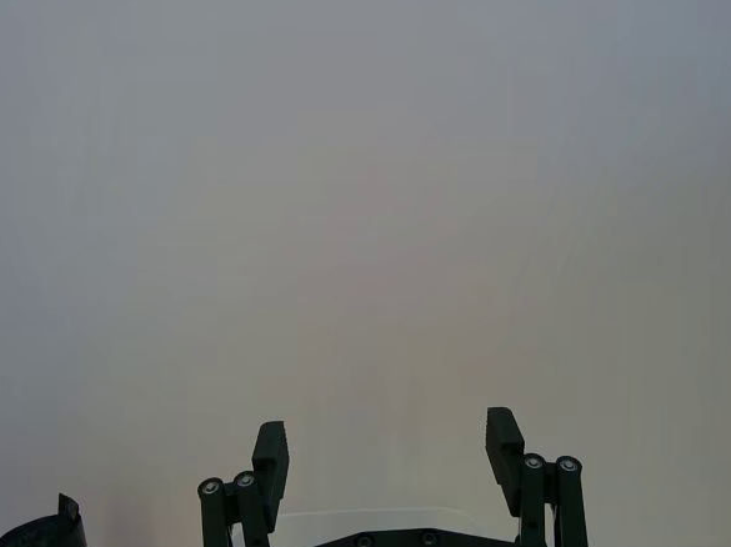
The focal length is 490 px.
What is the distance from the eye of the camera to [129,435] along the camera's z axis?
437 millimetres

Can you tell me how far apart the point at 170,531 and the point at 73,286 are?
9.92 inches

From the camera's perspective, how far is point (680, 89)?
14.38 inches

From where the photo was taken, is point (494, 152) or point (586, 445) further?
point (586, 445)

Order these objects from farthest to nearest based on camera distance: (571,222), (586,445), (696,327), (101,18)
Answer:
(586,445)
(696,327)
(571,222)
(101,18)

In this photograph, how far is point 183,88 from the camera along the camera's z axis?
358 mm

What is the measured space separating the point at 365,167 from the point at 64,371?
1.005ft

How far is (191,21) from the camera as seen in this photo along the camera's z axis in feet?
1.135

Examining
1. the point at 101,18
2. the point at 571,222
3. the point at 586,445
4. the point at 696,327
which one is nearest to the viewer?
the point at 101,18

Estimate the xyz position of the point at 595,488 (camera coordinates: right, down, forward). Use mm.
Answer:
(224, 210, 471)

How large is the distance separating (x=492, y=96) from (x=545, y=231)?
11.4 cm

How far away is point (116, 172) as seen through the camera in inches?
14.73

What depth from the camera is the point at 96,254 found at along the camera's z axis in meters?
0.391

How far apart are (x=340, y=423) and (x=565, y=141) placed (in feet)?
0.993

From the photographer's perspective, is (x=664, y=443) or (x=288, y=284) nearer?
(x=288, y=284)

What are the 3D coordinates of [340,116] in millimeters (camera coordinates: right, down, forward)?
(-18, -117, 366)

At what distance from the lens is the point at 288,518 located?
0.395 metres

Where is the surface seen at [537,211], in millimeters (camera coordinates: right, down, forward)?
(138, -49, 390)

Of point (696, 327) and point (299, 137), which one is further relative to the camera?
point (696, 327)

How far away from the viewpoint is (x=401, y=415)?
441mm

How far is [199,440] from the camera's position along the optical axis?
441 mm

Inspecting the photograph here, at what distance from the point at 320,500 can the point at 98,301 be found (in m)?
0.268

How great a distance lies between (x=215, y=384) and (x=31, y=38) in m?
0.292
